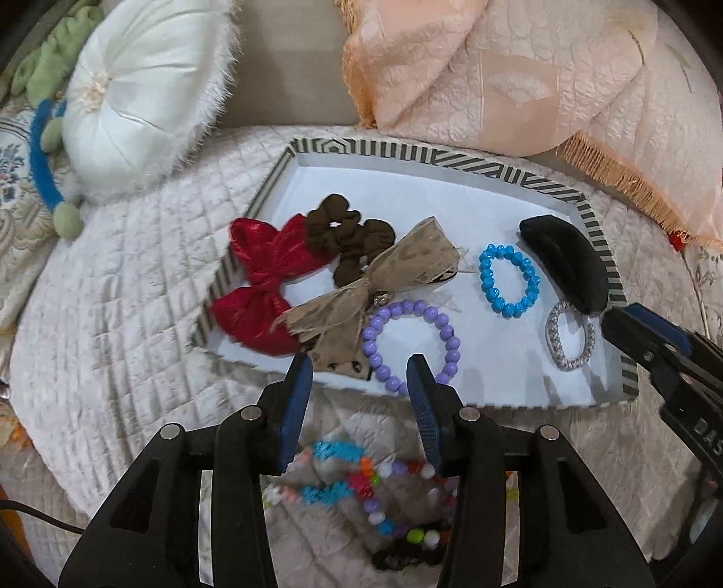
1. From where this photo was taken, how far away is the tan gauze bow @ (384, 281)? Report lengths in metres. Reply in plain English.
The tan gauze bow @ (384, 281) has a depth from the camera of 0.171 metres.
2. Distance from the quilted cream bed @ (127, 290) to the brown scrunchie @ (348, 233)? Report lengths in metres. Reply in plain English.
distance from the brown scrunchie @ (348, 233) to the quilted cream bed @ (127, 290) is roughly 0.234 metres
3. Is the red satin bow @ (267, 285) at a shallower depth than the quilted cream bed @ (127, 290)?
yes
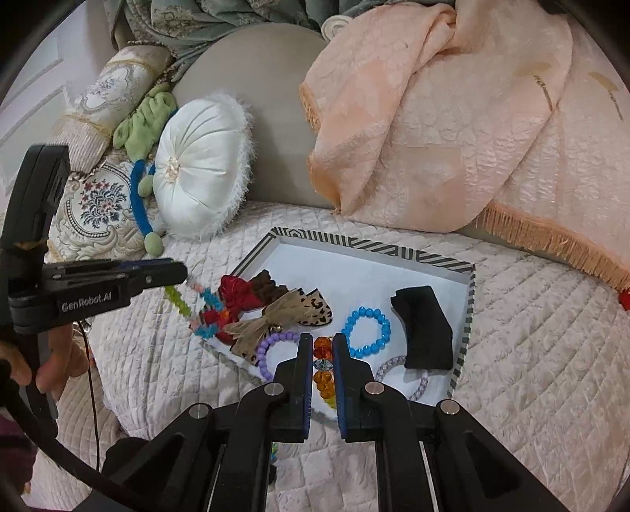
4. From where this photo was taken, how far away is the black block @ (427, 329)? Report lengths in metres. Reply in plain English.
The black block @ (427, 329) has a depth from the camera of 0.218 metres.
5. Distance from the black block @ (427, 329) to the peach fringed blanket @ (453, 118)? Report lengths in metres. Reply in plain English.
distance from the peach fringed blanket @ (453, 118) to the black block @ (427, 329) is roughly 0.280 metres
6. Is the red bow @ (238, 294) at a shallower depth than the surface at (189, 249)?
yes
